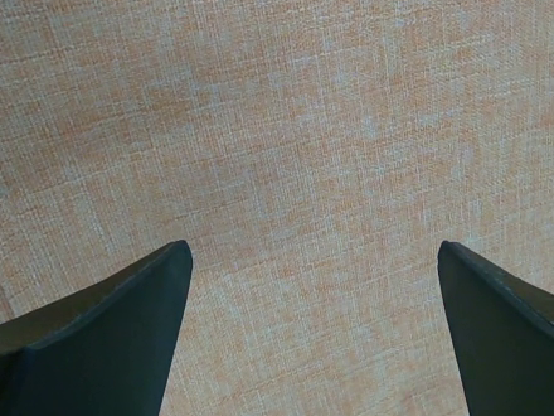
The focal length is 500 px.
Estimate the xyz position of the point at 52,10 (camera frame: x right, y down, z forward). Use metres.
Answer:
(-0.080, -0.071, 0.181)

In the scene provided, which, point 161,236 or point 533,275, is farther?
point 533,275

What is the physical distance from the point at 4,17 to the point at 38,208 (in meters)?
0.072

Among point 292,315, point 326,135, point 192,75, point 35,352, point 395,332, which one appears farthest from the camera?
point 395,332

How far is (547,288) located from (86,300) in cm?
30.0

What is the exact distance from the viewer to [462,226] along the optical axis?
0.898 feet

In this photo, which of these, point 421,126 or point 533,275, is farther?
point 533,275

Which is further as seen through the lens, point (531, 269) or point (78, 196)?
point (531, 269)

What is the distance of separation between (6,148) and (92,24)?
0.056m

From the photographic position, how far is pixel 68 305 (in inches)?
3.86

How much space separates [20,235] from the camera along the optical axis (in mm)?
204

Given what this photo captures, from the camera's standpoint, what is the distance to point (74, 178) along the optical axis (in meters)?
0.206

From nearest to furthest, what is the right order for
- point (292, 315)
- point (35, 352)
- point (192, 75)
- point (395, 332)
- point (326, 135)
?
point (35, 352)
point (192, 75)
point (326, 135)
point (292, 315)
point (395, 332)

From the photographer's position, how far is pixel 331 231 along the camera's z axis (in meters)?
0.252

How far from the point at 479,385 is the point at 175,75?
16.1 centimetres

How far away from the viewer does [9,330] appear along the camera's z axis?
0.086 metres

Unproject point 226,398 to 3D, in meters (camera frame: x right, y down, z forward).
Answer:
(-0.026, 0.100, 0.263)

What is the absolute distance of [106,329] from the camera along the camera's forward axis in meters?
0.096

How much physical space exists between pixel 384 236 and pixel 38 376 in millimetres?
209

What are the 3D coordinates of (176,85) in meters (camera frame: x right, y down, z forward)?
(-0.041, -0.051, 0.207)

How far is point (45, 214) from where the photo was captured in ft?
0.675

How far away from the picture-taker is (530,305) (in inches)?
3.52
